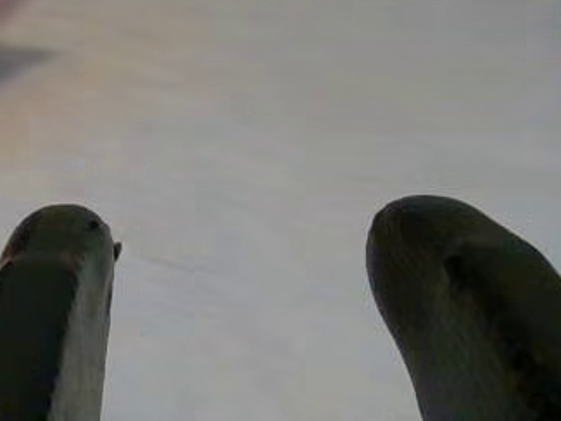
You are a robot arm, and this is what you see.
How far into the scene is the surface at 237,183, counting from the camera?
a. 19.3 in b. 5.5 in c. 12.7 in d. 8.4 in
a. 19.3 in

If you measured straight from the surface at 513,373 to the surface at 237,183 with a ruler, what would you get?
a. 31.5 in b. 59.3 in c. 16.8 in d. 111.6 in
c. 16.8 in

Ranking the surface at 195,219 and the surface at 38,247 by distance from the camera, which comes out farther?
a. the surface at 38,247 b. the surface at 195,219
b. the surface at 195,219

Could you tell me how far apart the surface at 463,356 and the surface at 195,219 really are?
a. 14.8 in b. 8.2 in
a. 14.8 in

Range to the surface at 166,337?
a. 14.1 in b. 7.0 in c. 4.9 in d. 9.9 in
a. 14.1 in

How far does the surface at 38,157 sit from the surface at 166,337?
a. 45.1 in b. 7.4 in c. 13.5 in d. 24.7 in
b. 7.4 in

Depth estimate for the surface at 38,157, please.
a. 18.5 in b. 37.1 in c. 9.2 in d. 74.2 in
a. 18.5 in

